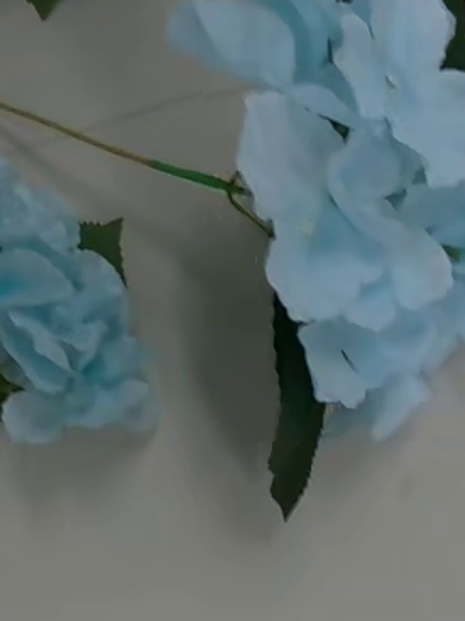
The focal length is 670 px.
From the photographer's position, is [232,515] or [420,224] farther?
[232,515]

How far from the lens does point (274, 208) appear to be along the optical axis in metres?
0.19

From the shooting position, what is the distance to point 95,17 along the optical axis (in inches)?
13.77

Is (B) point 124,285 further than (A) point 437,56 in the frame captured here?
Yes

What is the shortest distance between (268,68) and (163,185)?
143mm

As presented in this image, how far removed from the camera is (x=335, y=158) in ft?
0.64

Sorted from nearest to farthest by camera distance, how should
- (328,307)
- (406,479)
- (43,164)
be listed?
(328,307)
(406,479)
(43,164)

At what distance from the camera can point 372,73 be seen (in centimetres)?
19.3

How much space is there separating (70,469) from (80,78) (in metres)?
0.19

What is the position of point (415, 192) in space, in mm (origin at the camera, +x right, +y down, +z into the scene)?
(60, -39, 221)

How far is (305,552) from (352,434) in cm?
5.6

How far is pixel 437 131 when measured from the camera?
0.20 metres

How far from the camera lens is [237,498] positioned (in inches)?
11.47

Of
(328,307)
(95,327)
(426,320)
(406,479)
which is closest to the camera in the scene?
(328,307)

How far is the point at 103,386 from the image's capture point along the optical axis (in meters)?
0.26

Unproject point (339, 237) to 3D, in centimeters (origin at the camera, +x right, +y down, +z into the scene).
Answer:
(3.2, -2.1, 20.2)

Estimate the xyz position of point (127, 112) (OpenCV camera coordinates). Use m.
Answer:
(-0.050, -0.094, 0.337)

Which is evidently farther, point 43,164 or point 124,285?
point 43,164

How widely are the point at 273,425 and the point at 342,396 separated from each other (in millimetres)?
98

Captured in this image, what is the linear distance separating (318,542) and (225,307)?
114mm

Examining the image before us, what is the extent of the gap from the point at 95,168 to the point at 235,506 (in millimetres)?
174

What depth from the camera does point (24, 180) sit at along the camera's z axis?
0.34m

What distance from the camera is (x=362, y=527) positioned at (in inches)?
11.06
